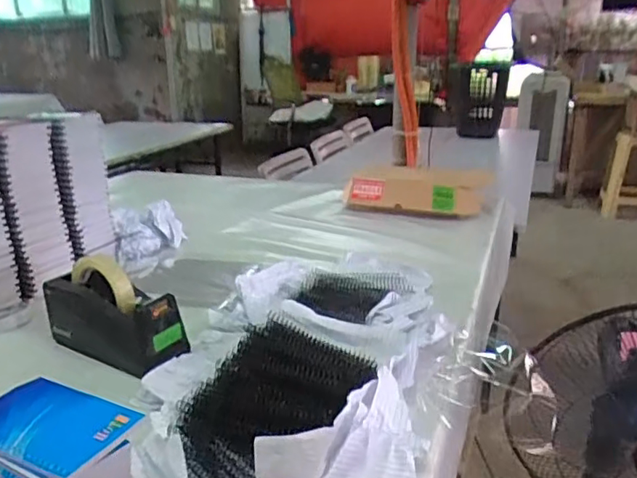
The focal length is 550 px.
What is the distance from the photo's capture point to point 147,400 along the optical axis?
2.013 feet

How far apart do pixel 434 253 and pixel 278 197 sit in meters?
0.570

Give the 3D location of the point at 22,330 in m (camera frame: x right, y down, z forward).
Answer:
(-0.402, 0.124, 0.755)

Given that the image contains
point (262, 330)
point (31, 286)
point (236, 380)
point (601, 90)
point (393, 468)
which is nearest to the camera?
point (393, 468)

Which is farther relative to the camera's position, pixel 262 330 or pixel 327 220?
pixel 327 220

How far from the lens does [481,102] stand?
7.148ft

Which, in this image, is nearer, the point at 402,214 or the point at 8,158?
the point at 8,158

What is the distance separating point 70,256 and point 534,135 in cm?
186.9

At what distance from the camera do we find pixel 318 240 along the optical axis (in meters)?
1.077

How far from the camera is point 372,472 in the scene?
497 mm

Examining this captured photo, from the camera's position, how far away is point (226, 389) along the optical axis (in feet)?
1.931

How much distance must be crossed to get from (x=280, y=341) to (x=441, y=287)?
0.351 m

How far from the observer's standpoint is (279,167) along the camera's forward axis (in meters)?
2.094

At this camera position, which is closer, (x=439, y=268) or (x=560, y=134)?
(x=439, y=268)

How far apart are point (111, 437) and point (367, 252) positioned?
24.57 inches

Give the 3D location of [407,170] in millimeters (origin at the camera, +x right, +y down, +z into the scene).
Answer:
(203, -157, 1257)

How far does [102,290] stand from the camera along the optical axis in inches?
27.56

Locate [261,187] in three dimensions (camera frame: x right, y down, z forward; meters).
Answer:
(-0.150, -0.136, 1.467)

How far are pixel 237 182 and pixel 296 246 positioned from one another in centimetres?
50.5

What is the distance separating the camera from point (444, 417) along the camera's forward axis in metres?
0.584

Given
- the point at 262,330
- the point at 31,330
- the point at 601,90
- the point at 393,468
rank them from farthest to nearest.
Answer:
the point at 601,90, the point at 31,330, the point at 262,330, the point at 393,468

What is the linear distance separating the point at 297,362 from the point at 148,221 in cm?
56.8

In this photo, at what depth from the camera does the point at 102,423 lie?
43.9cm
